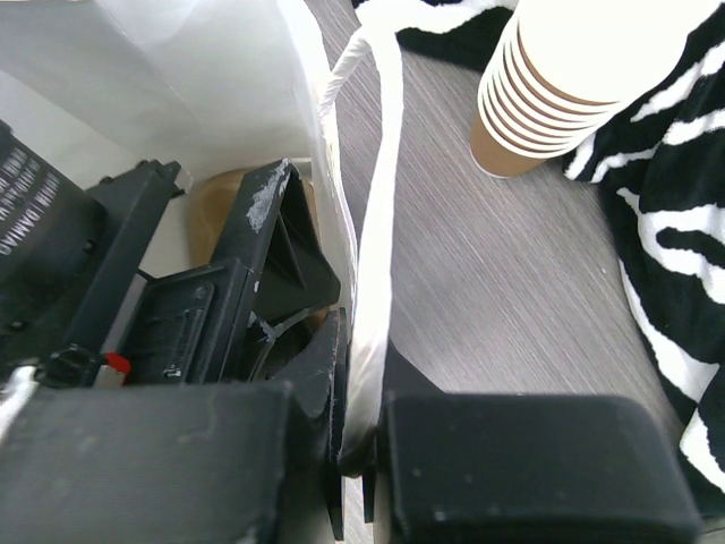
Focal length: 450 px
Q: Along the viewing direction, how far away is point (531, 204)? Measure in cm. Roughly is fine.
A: 41
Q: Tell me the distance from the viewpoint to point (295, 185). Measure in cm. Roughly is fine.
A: 17
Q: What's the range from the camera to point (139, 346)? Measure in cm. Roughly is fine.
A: 13
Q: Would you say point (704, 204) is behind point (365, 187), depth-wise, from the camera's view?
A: No
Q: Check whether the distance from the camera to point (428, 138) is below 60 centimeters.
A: Yes
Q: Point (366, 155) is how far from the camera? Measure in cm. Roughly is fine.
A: 41
